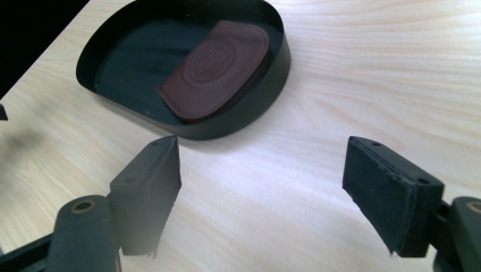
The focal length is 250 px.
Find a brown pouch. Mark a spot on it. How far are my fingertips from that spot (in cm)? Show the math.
Where the fingertips would meet: at (259, 150), depth ≈ 11.2 cm
Brown pouch: at (222, 67), depth ≈ 21.9 cm
Ahead = object depth - fingertip depth = 21.9 - 11.2 = 10.7 cm
Right of the fingertips ≈ -2.4 cm
Down from the fingertips ≈ -6.7 cm
Straight-line distance = sqrt(ahead^2 + right^2 + down^2) = sqrt(10.7^2 + (-2.4)^2 + (-6.7)^2) = 12.9 cm
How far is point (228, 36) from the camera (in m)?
0.231
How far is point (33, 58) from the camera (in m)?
0.504
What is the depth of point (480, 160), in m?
0.140
